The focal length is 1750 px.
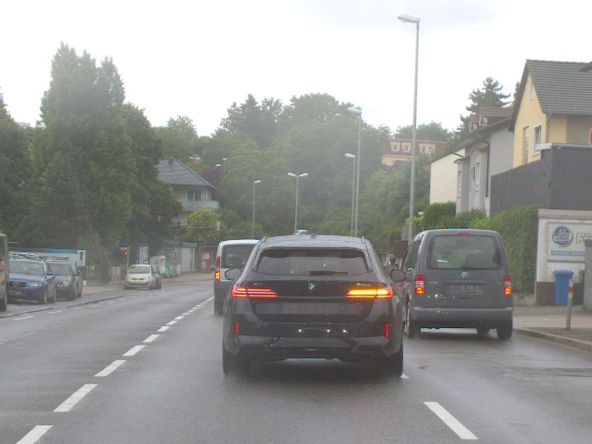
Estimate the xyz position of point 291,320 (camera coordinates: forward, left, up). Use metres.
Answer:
(17.20, 0.04, -0.97)

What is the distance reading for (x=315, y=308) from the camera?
1716 centimetres

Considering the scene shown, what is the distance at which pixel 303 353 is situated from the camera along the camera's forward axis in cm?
1716

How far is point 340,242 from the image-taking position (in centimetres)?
1728

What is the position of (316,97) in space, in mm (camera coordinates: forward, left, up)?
(17154, -200, 1217)

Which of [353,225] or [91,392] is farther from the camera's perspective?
[353,225]

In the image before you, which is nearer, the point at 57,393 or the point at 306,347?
the point at 57,393

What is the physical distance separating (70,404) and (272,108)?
3.89m

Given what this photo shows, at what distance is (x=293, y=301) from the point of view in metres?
17.1

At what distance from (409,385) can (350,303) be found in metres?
1.01

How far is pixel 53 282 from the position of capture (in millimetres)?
55821

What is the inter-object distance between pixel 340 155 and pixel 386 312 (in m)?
1.60

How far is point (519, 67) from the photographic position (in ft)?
93.1

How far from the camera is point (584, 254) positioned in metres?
53.4

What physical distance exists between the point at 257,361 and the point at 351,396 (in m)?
1.06

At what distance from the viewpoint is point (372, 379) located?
1819cm

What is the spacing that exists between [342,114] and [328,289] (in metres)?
1.71

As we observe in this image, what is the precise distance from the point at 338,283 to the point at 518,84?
1201cm

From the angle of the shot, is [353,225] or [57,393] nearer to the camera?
[57,393]

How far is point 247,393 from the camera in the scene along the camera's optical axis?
17.1m

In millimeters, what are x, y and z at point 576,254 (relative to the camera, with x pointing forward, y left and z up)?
(53347, -8550, -988)
